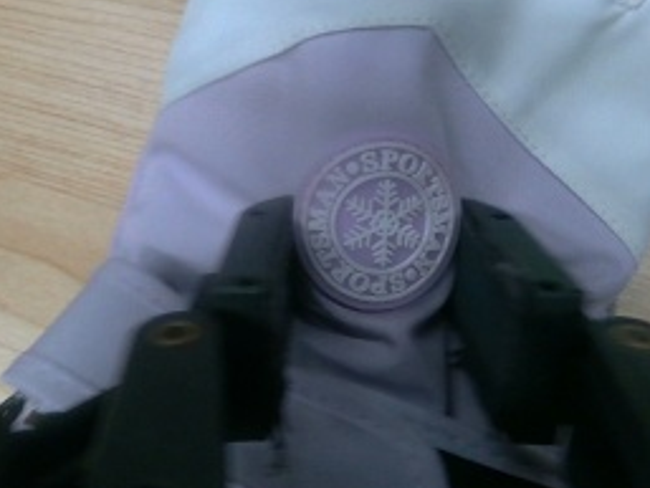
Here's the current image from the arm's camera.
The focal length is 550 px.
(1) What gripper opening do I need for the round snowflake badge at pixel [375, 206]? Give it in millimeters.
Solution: 27 millimeters
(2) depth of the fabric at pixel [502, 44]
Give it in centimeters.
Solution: 11.4 centimeters
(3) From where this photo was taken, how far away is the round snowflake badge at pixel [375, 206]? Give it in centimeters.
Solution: 9.1 centimeters
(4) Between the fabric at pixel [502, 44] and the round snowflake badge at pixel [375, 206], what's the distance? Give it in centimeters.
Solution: 5.0 centimeters
